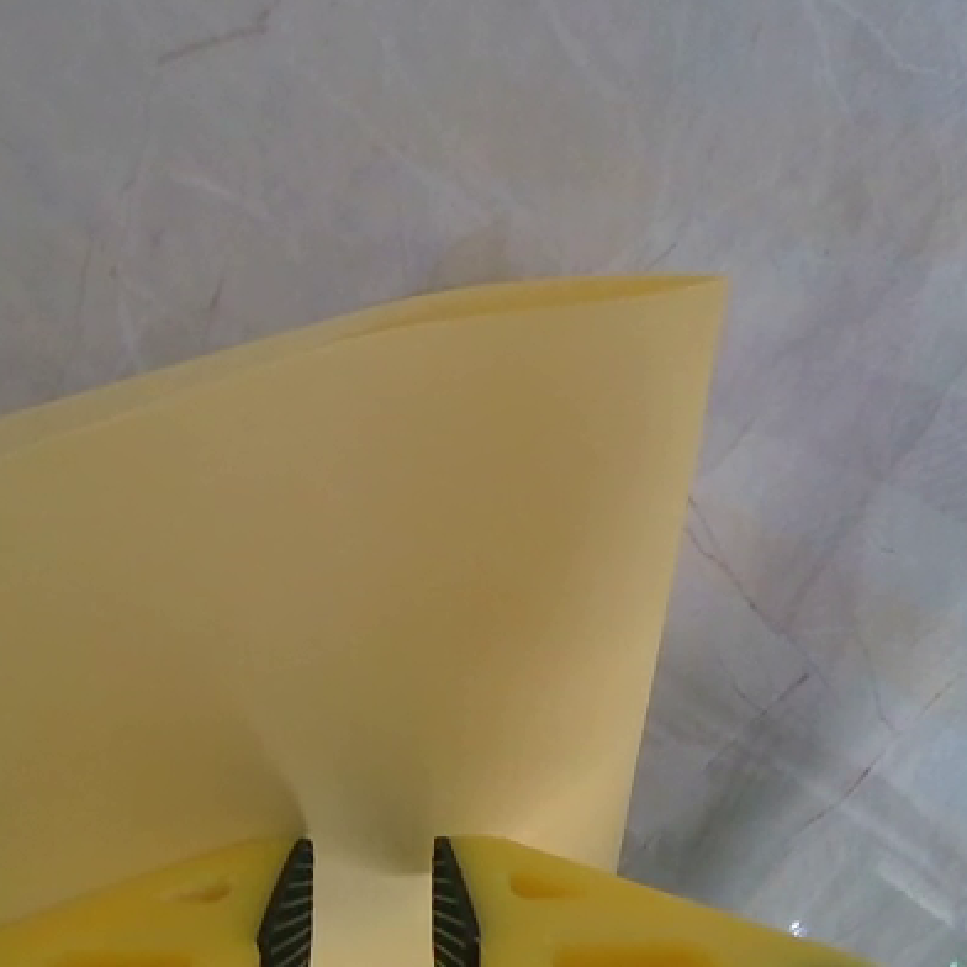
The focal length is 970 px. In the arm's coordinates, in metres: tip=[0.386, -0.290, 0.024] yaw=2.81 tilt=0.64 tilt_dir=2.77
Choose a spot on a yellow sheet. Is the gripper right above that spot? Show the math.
Yellow sheet: at (326, 580)
Going straight down, the gripper lands at: (346, 861)
Offset right in the picture ≈ -0.002 m
Offset up in the picture ≈ 0.033 m
Picture right, in the arm's axes = (cos(yaw), sin(yaw)) = (cos(2.81), sin(2.81)) = (-0.946, 0.326)
Picture up, in the arm's axes = (-sin(yaw), cos(yaw)) = (-0.326, -0.946)
Move = offset right × picture right + offset up × picture up = -0.002 × (-0.946, 0.326) + 0.033 × (-0.326, -0.946) = (-0.009, -0.032) m
New position = tip + move = (0.386, -0.290) + (-0.009, -0.032) = (0.377, -0.322) m
Length of the move = √((-0.009)² + (-0.032)²) = 0.033 m
Lined up (within 0.02 m)? 0.033 ≥ 0.02, so no
